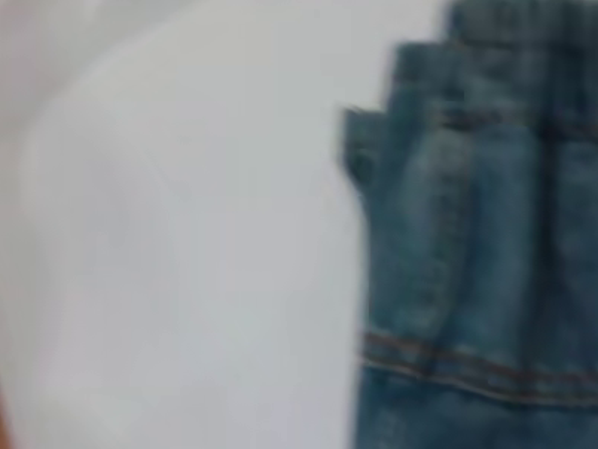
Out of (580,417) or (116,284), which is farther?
(116,284)

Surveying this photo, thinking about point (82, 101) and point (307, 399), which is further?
point (82, 101)

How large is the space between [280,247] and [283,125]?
5.6cm

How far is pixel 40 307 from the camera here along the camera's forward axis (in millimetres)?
378

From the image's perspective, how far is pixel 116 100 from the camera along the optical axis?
1.371 ft

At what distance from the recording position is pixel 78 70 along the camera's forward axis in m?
0.440

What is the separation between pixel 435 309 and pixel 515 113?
7.1 cm

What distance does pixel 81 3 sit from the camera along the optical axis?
464 millimetres

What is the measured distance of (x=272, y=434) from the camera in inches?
11.89

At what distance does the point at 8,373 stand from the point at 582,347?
230 mm

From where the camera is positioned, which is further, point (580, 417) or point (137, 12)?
point (137, 12)

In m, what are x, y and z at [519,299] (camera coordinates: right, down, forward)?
(0.067, 0.023, 0.270)

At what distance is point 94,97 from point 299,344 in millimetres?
178

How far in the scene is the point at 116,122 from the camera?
1.348 feet

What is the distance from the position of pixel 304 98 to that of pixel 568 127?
0.116 metres

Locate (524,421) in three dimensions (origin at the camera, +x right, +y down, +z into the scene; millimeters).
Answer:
(65, 57, 255)

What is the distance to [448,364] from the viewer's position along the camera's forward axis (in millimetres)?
268

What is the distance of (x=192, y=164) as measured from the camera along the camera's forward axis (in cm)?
37.9

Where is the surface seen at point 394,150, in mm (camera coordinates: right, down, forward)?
(33, -25, 309)

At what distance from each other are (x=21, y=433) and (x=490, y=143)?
209 mm

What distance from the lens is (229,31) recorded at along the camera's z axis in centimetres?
40.6
